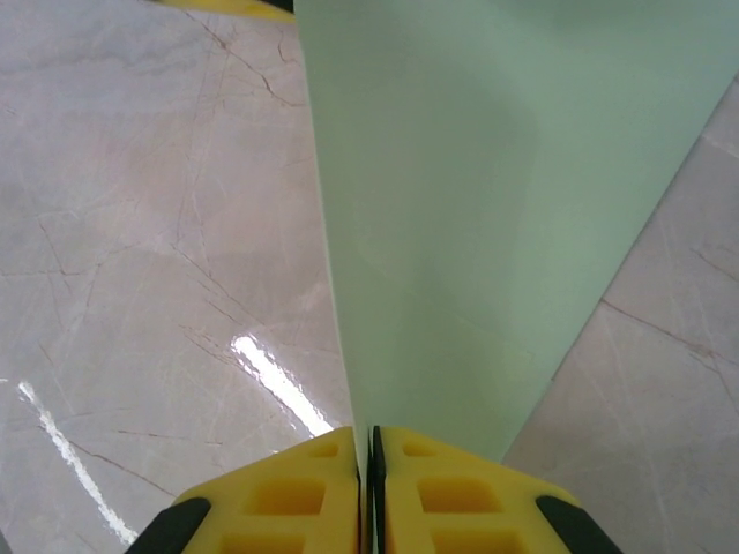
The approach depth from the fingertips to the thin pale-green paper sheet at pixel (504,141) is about 38 millimetres.
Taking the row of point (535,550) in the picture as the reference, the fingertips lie above it.
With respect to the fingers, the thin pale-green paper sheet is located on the right.
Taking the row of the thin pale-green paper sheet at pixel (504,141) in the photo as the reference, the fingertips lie below it.
